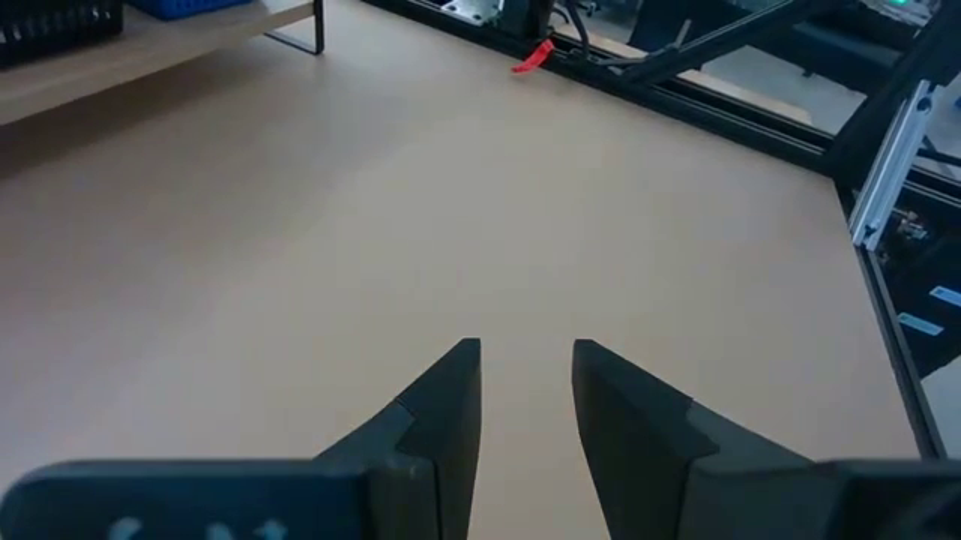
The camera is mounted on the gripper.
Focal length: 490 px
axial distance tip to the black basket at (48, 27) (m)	0.193
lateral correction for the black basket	left
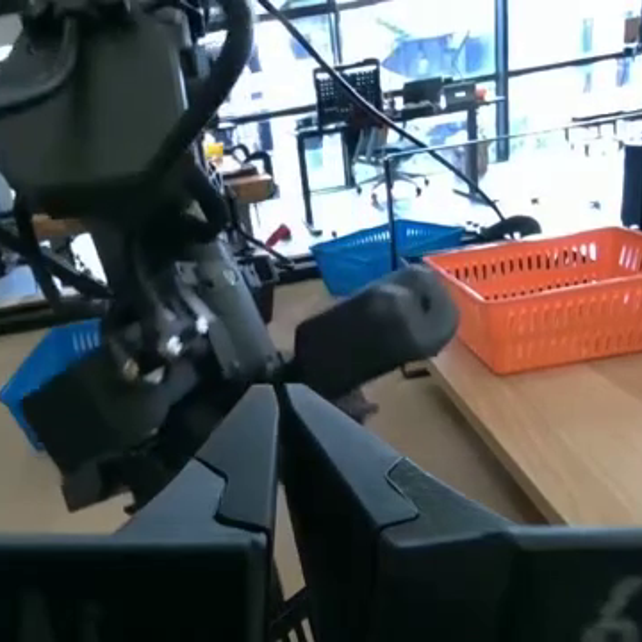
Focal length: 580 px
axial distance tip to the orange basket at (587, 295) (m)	0.263
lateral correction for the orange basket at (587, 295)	right
